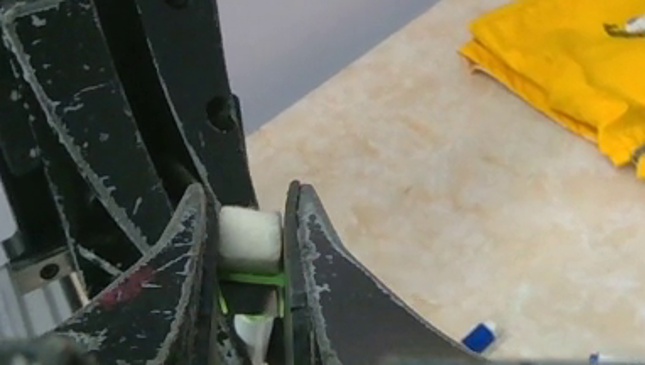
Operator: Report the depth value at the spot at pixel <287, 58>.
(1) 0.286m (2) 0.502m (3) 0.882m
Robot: 3
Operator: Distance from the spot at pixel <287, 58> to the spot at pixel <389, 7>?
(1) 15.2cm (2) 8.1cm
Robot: 1
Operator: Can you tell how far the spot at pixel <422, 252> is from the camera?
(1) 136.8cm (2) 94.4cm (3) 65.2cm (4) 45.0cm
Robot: 3
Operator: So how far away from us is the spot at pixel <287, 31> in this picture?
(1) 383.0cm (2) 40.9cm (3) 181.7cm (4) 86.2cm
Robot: 4
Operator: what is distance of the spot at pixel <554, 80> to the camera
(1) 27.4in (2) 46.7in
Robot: 1
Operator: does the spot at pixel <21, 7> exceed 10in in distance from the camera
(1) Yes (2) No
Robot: 2
